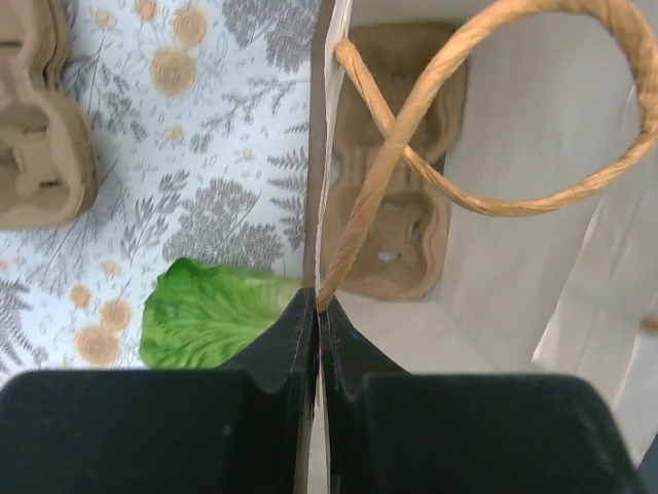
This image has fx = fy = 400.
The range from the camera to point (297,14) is 341 millimetres.
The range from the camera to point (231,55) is 348 millimetres.
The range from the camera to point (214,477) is 29 millimetres.
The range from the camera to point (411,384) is 33 millimetres.
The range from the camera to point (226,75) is 352 millimetres.
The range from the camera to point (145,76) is 351 millimetres.
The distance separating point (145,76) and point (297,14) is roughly 143 millimetres.
